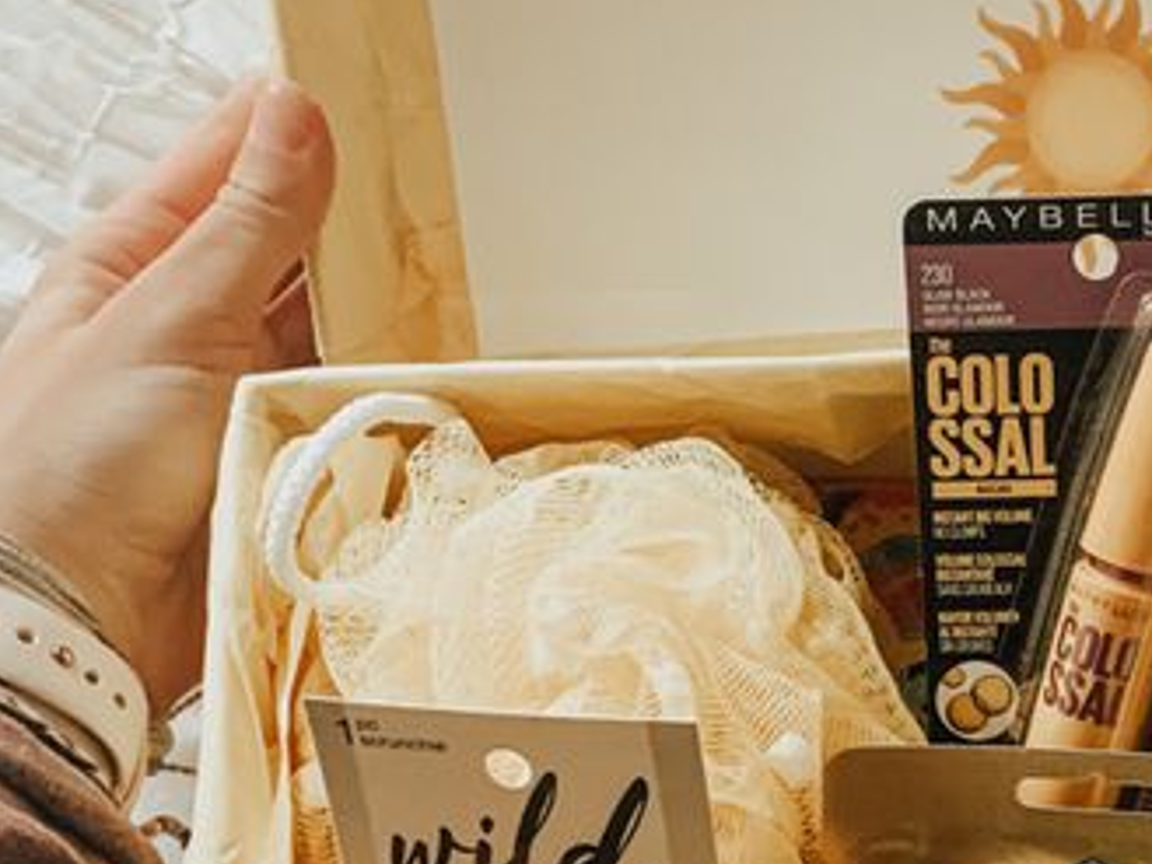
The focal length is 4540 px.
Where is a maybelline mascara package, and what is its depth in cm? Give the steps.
Location: (1101, 466)
Endpoints: (1087, 201), (1122, 746)
Size in the image = √((1122 − 1087)² + (746 − 201)²) = 546 px
True size ≈ 8.9 cm
Distance from the camera = focal length × true size / size in the image = 4540 × 8.9 / 546 = 74.0 cm
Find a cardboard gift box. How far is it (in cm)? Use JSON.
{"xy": [768, 131], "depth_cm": 79.6}
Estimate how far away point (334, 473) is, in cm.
75.2
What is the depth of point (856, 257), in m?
0.802
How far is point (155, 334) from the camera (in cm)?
77.3
